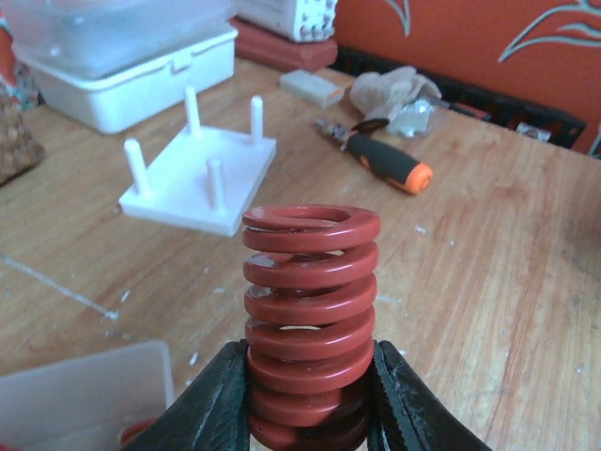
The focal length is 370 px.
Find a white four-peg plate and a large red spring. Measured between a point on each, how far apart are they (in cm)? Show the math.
White four-peg plate: at (197, 173), depth ≈ 40.0 cm
Large red spring: at (310, 319), depth ≈ 6.6 cm
Offset in the image plane ≈ 14.3 cm
Depth offset = 40.0 − 6.6 = 33.4 cm
Straight-line distance = √(offset in the image plane² + depth offset²) = √(14.3² + 33.4²) = 36.3 cm
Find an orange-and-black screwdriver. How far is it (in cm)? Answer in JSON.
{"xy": [389, 162], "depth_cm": 41.8}
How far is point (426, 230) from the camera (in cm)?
38.5
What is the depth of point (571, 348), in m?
0.300
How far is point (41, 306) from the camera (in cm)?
28.9
